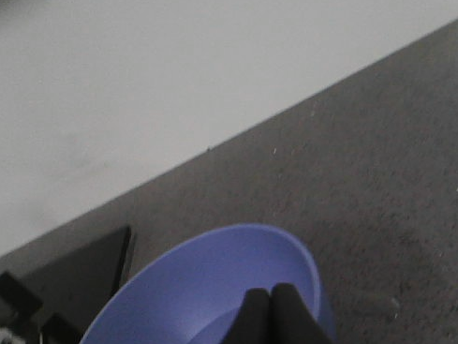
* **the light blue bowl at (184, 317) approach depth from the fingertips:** 0.160 metres
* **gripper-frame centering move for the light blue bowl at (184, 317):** left by 0.057 metres, then down by 0.112 metres
